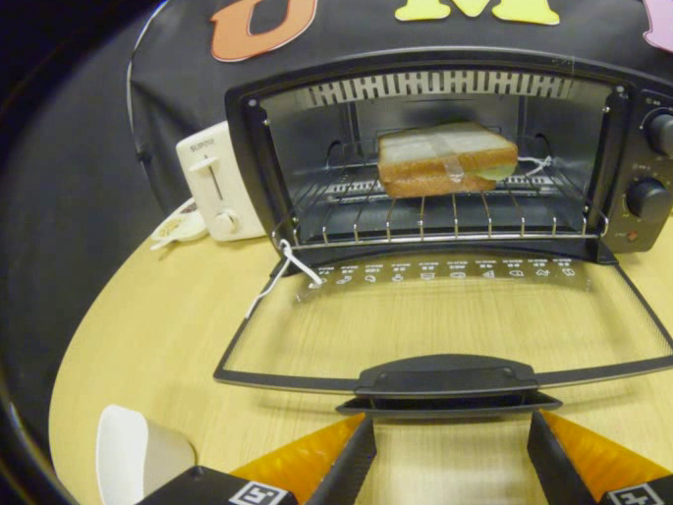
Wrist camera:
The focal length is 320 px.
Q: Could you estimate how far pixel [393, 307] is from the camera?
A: About 8.1 inches from the camera.
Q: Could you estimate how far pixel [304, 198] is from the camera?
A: About 10.6 inches from the camera.
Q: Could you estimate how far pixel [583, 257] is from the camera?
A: About 7.3 inches from the camera.
